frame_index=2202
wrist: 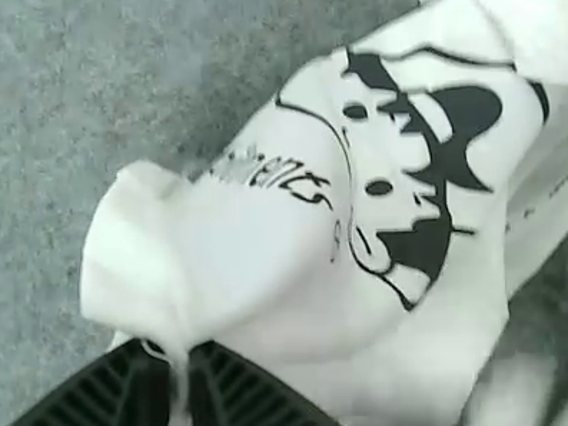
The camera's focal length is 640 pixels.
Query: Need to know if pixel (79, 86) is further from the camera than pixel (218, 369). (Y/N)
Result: Y.
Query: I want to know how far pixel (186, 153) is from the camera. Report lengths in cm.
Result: 31.1 cm.
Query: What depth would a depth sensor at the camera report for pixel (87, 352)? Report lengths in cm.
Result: 28.9 cm.
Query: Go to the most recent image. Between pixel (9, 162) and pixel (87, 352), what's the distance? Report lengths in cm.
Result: 10.3 cm.
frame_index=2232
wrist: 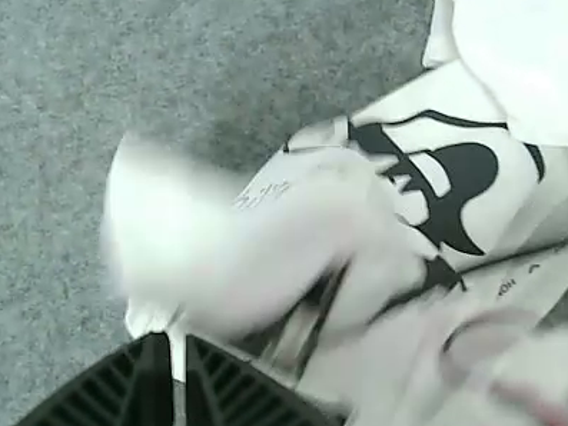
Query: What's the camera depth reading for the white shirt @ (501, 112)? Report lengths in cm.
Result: 32.2 cm.
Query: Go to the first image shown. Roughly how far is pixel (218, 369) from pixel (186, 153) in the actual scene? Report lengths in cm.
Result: 20.2 cm.
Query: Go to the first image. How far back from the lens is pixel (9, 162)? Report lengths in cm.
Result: 31.1 cm.
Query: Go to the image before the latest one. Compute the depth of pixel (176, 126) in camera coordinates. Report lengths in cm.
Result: 31.4 cm.
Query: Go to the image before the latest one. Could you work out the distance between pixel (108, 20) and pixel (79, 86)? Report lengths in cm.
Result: 3.8 cm.
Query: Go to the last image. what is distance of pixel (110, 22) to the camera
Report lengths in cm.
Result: 35.5 cm.
